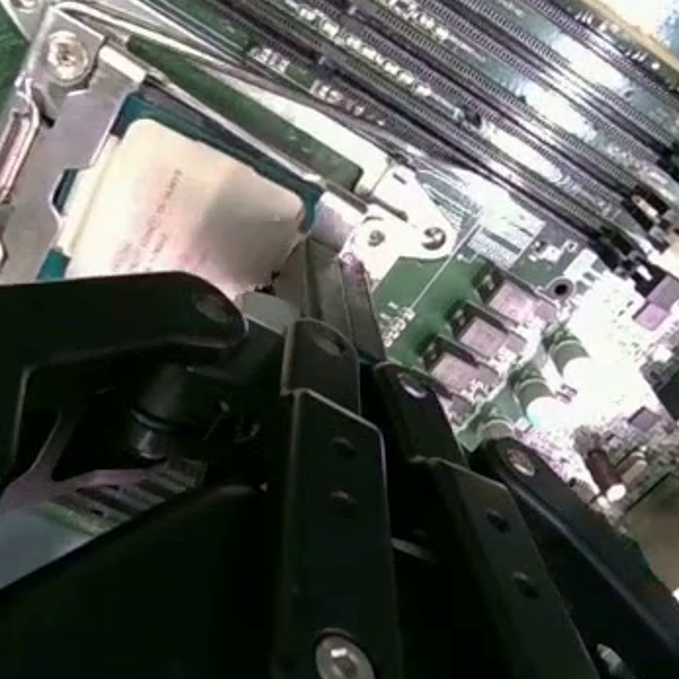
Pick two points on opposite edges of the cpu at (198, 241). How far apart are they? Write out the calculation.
Real size ≈ 4.0 cm
Endpoints: (93, 188), (266, 275)
Apparent size = √((266 − 93)² + (275 − 188)²) = 194 px
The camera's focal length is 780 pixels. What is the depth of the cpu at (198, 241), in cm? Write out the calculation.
Depth = focal length × real size / apparent size = 780 × 4.0 / 194 = 16.1 cm
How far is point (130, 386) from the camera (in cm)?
10.9
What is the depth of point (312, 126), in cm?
15.4
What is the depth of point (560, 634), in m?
0.081
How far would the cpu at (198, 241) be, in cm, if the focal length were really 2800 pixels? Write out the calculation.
Depth = focal length × real size / apparent size = 2800 × 4.0 / 194 = 57.7 cm
